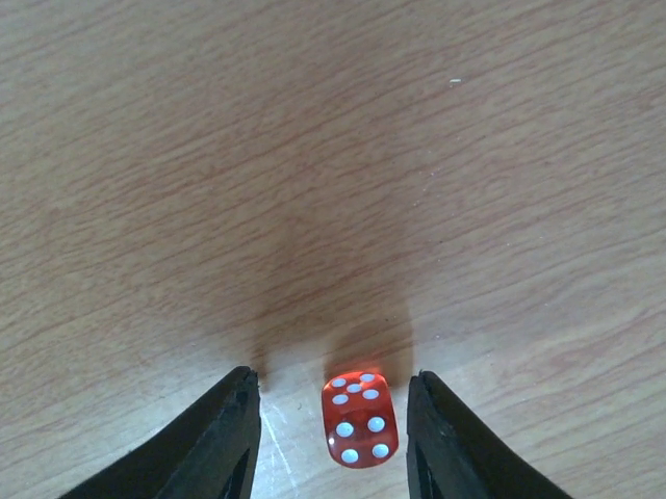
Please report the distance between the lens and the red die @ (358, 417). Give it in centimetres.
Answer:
9 centimetres
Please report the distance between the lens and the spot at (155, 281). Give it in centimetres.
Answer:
10 centimetres
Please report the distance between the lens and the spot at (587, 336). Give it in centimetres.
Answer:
10 centimetres
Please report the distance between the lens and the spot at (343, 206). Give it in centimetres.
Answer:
9 centimetres
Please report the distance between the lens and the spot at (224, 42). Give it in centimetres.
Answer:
9 centimetres
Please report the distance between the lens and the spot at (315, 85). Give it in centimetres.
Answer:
9 centimetres
